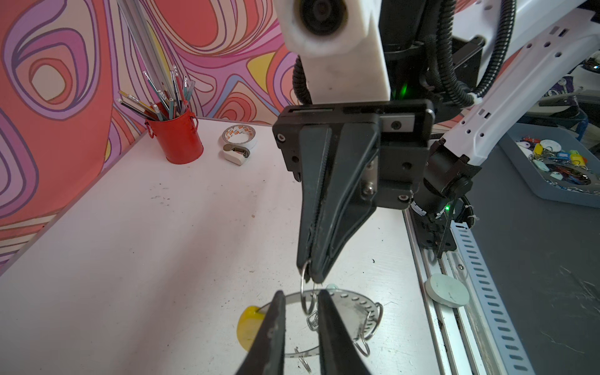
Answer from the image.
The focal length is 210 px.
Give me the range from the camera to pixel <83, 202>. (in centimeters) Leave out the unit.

45.0

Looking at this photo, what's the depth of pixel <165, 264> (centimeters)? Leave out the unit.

37.0

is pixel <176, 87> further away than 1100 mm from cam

no

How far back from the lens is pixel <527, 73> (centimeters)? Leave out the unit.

28.0

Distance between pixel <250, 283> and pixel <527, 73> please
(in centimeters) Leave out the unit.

49.3

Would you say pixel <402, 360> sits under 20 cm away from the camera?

no

